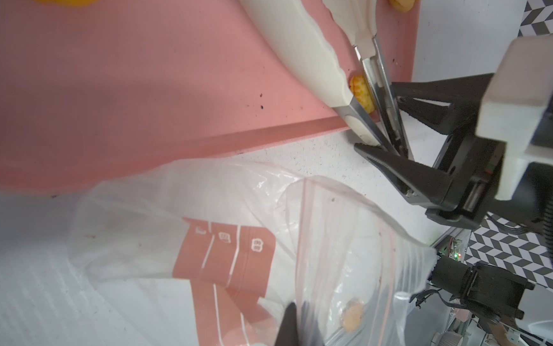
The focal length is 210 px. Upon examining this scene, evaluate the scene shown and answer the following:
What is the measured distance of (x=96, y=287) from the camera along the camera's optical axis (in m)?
0.12

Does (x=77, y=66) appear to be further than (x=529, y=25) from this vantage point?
No

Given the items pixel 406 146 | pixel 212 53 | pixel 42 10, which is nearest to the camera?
pixel 42 10

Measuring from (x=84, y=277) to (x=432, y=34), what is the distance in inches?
15.03

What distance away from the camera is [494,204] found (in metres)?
0.15

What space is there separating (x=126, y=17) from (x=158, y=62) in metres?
0.02

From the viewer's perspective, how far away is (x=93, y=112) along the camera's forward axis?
0.335 feet

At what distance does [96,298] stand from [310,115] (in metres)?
0.17

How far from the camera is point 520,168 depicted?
10.9 cm

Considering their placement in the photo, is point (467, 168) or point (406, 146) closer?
point (467, 168)

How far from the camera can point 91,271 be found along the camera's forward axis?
4.46 inches

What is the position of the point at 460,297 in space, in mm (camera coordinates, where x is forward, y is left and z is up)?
(345, -326, -206)

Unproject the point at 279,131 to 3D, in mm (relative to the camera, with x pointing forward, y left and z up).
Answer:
(155, -3, 27)

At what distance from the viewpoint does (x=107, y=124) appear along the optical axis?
0.11 metres

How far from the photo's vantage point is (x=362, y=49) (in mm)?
178

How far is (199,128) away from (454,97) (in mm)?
181

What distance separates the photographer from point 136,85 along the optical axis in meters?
0.11
